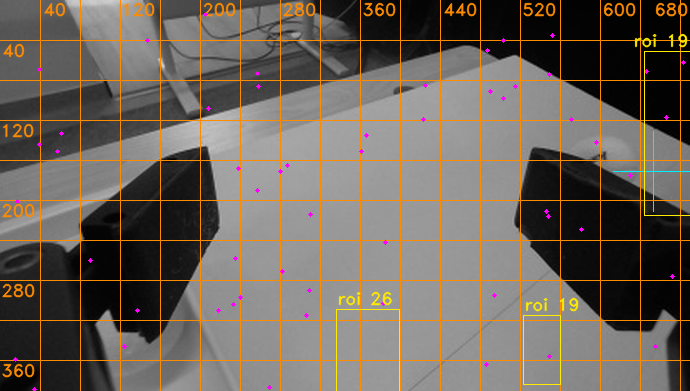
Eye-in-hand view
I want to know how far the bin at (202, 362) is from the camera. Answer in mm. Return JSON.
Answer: {"value_mm": 247}
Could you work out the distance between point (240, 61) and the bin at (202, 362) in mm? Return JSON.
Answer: {"value_mm": 1945}
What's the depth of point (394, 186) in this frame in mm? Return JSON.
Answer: {"value_mm": 380}
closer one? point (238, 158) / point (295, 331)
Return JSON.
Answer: {"value": "point (295, 331)"}
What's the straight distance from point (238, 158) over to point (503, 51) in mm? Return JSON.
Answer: {"value_mm": 1401}
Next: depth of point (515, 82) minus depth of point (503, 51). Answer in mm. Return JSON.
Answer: {"value_mm": -852}
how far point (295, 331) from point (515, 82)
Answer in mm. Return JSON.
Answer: {"value_mm": 530}
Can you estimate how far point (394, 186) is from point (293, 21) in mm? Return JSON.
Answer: {"value_mm": 2300}
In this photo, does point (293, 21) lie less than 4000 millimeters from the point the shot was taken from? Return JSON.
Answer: {"value": true}
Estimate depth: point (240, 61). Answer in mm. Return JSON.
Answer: {"value_mm": 1928}
